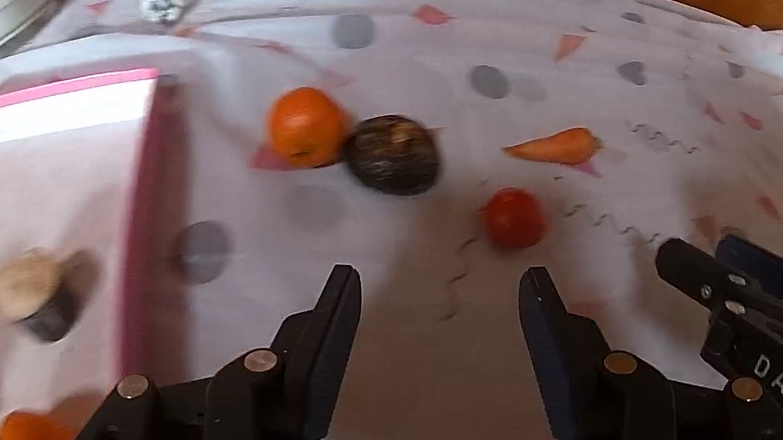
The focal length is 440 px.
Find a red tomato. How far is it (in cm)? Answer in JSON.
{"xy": [515, 218], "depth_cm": 19.6}
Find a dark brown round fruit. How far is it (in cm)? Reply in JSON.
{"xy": [391, 153], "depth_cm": 20.4}
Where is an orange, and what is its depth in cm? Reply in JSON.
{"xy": [303, 124], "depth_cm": 19.4}
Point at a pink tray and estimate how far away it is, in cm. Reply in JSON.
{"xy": [64, 175], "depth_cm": 16.8}
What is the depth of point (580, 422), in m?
0.064
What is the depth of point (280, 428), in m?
0.063
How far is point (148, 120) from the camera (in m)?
0.174
